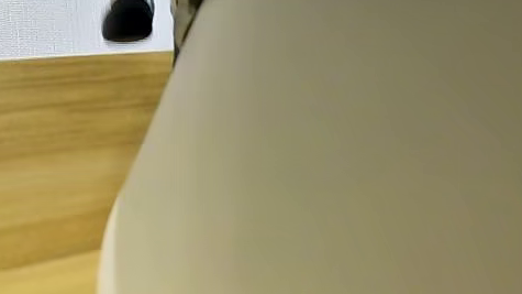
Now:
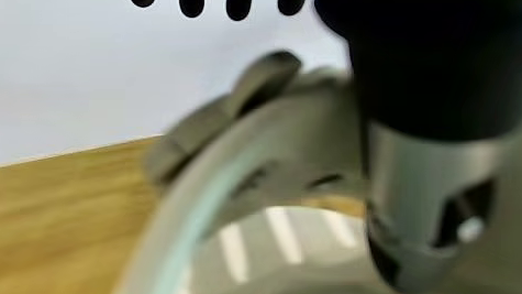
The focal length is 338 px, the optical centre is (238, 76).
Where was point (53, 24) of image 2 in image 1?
out of view
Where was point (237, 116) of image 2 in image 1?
moved
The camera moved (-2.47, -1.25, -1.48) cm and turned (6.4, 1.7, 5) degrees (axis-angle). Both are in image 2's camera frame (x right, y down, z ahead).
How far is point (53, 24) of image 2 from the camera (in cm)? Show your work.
In image 1: out of view, so can't triangulate
Depth by eye ≈ 16.6 cm
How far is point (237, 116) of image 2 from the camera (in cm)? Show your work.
In image 1: it moved, so can't triangulate
Depth by eye ≈ 7.4 cm
